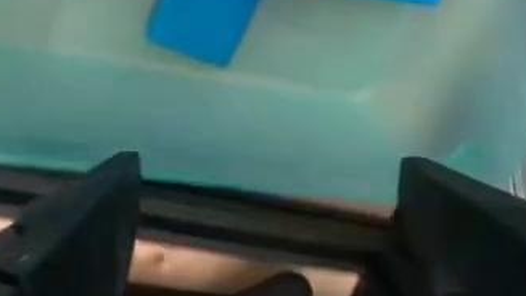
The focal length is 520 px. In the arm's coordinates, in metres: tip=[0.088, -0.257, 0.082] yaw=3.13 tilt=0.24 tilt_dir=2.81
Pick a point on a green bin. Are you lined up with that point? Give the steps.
Green bin: at (505, 57)
Spot straight below the gripper: (199, 57)
Offset right in the picture ≈ 0.092 m
Offset up in the picture ≈ 0.005 m
Picture right, in the arm's axes = (cos(yaw), sin(yaw)) = (cos(3.13), sin(3.13)) = (-1.000, 0.012)
Picture up, in the arm's axes = (-sin(yaw), cos(yaw)) = (-0.012, -1.000)
Move = offset right · picture right + offset up · picture up = 0.092 · (-1.000, 0.012) + 0.005 · (-0.012, -1.000) = (-0.092, -0.004) m
New position = tip + move = (0.088, -0.257) + (-0.092, -0.004) = (-0.004, -0.261) m
Length of the move = √((-0.092)² + (-0.004)²) = 0.092 m
Lined up (within 0.02 m)? 0.092 ≥ 0.02, so no
